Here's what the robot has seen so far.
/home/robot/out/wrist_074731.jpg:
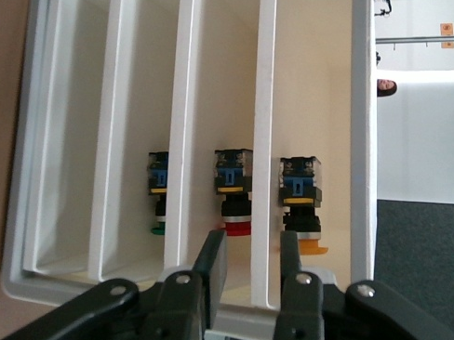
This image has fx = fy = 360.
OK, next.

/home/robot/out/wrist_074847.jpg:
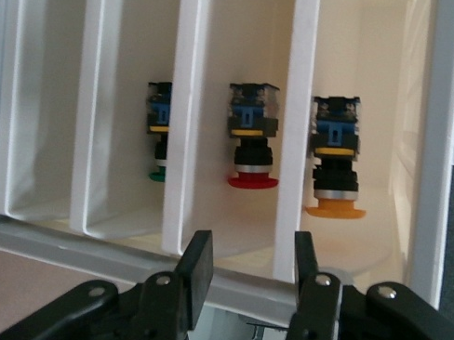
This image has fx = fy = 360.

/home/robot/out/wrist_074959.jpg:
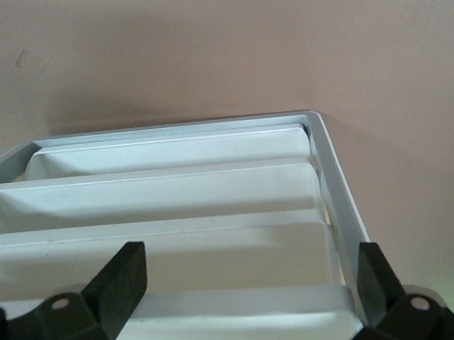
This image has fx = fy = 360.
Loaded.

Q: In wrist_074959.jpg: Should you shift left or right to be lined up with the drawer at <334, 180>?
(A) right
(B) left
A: A
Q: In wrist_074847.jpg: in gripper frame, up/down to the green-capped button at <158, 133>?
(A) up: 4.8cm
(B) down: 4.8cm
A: A
